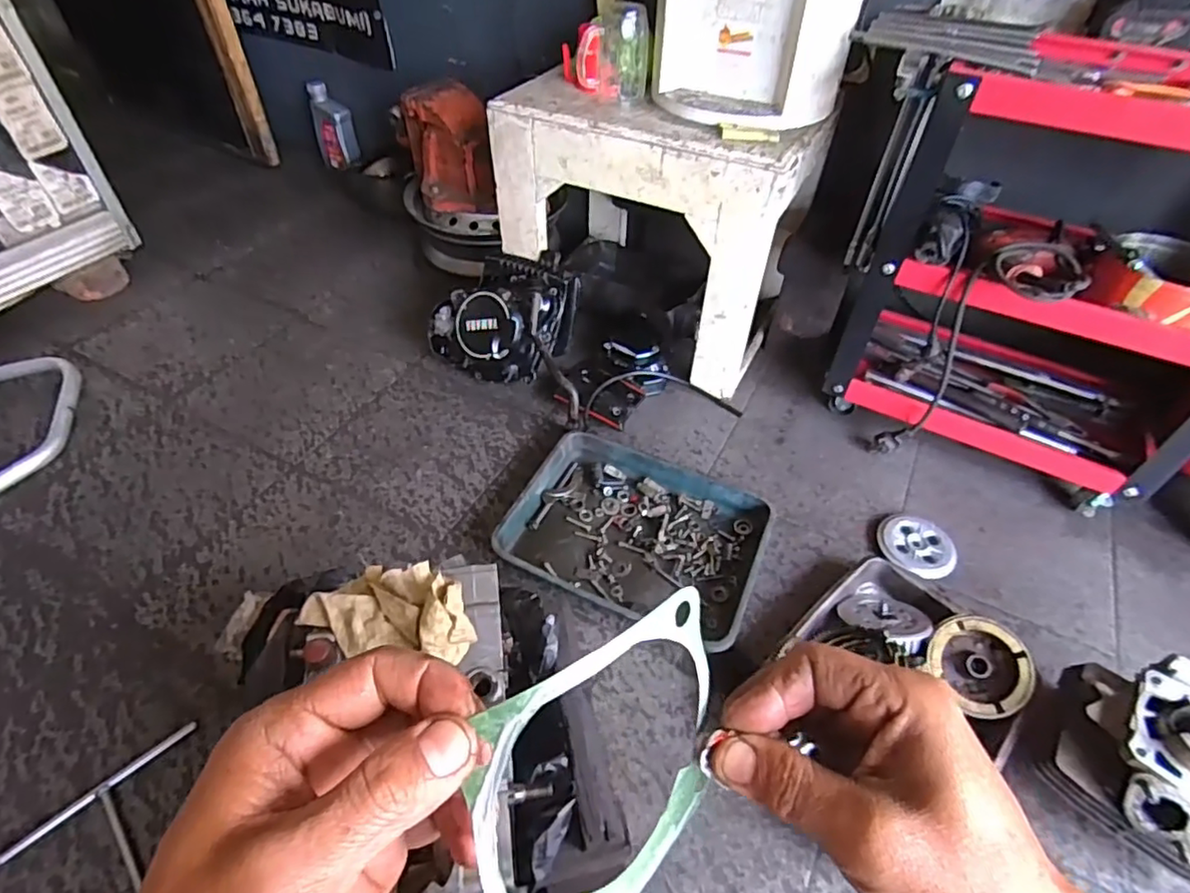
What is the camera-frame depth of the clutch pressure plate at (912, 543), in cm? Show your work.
Edges: (877, 525), (956, 564)
Actual size across the line of sight ≈ 13.2 cm
Size in pixels = sqrt((956 - 877)^2 + (564 - 525)^2) = 88 px
Focal length ≈ 610 px
Depth = focal length * actual size / size in pixels = 610 * 13.2 / 88 = 91.5 cm
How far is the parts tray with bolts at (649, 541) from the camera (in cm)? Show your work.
Edges: (517, 496), (751, 591)
Actual size across the line of sight ≈ 37.3 cm
Size in pixels = sqrt((751 - 517)^2 + (591 - 496)^2) = 253 px
Depth = focal length * actual size / size in pixels = 610 * 37.3 / 253 = 89.9 cm
